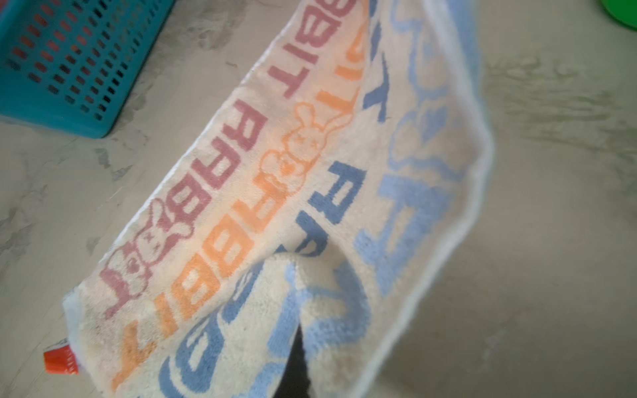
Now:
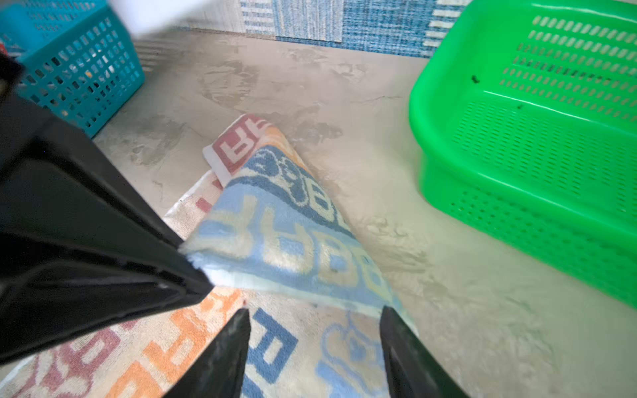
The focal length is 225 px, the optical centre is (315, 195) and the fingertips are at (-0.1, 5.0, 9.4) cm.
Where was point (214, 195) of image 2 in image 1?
[287, 61]
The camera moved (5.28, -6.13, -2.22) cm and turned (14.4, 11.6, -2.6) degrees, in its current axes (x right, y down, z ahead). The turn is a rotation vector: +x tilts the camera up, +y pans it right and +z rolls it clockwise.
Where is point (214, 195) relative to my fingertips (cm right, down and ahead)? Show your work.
Match in image 1: (287, 61)
Lens distortion: small, but non-square pixels can throw off triangulation
Estimated depth ≈ 25.3 cm
Right of the camera = (x - centre x) * depth / focal length = (214 - 315) * 25.3 / 225 = -11.4 cm
Down from the camera = (y - centre y) * depth / focal length = (195 - 195) * 25.3 / 225 = 0.0 cm
Offset = (right, down, depth) - fingertips = (-11.4, 0.0, 25.3) - (-0.1, 5.0, 9.4) = (-11.3, -5.0, 15.9) cm
If I closed now, would that point be between the fingertips? no
